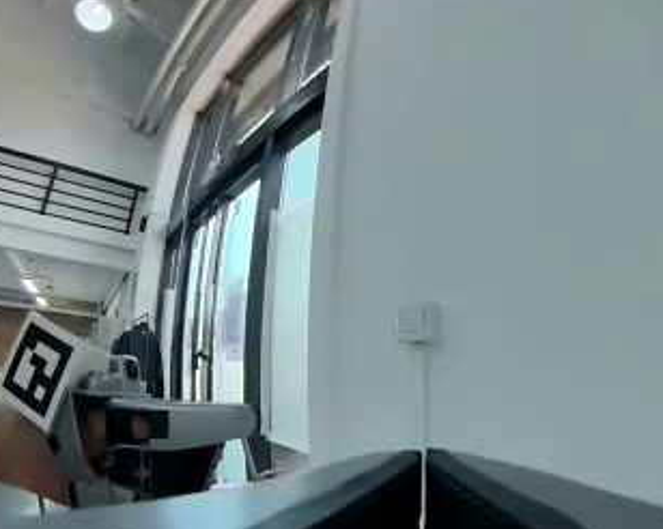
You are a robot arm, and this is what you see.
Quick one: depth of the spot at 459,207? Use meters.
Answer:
0.625 meters
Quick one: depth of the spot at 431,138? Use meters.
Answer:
0.725 meters
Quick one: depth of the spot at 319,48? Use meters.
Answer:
2.349 meters
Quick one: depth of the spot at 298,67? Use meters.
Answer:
2.321 meters
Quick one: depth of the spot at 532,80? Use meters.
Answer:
0.540 meters
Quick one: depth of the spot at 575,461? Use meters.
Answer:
0.344 meters
